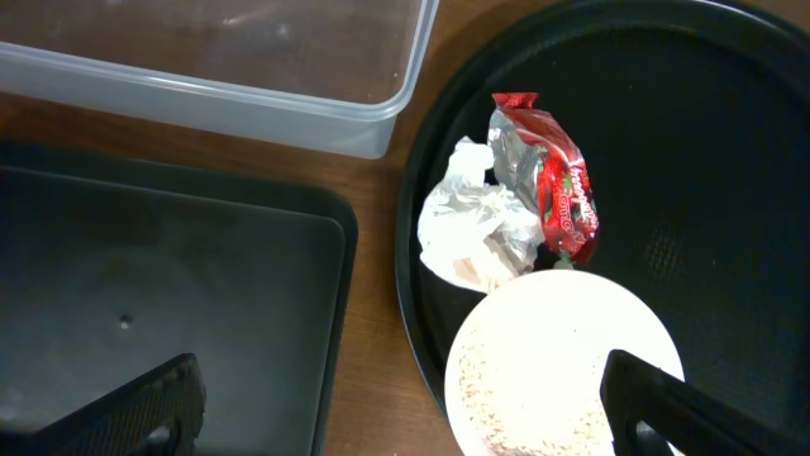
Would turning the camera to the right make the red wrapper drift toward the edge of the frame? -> no
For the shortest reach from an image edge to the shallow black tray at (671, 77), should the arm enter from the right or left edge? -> right
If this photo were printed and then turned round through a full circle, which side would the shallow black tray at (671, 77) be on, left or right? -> right
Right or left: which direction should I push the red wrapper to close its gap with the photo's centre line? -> left
